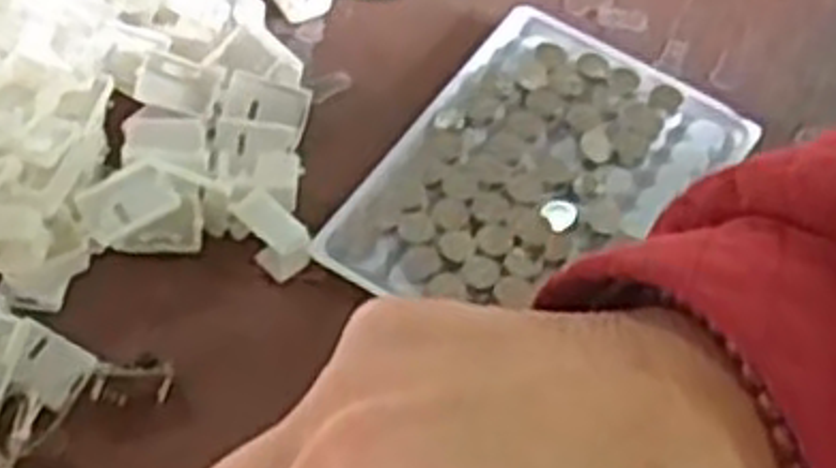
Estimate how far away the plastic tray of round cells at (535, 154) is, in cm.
42.8
